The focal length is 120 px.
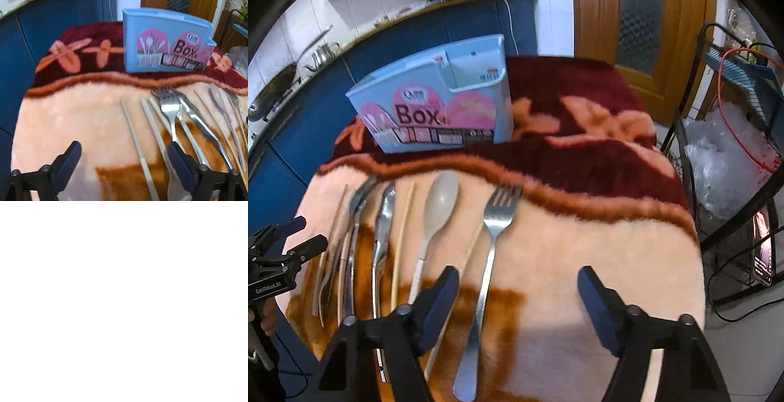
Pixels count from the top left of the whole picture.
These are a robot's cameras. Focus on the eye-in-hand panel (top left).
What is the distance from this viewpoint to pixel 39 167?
0.112 metres

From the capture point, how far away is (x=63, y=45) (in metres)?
0.287

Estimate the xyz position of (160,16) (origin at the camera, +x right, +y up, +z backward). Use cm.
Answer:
(4.9, 11.7, -13.5)

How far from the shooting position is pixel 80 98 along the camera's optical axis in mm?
174

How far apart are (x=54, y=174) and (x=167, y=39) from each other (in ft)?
0.687

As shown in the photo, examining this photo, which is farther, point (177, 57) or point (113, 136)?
point (177, 57)

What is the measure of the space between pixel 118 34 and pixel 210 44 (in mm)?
239

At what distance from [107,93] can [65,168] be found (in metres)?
0.124

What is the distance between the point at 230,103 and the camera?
0.560 ft

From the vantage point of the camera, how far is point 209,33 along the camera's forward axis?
153mm

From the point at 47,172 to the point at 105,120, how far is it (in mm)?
100

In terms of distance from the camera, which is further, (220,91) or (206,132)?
(220,91)

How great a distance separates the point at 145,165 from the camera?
0.379 ft

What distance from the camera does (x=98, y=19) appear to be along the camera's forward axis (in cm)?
95.3

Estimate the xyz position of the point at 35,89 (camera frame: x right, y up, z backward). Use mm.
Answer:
(-170, 25, -190)

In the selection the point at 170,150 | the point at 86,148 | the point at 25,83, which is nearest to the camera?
the point at 170,150

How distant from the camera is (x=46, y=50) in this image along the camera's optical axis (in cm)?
54.8
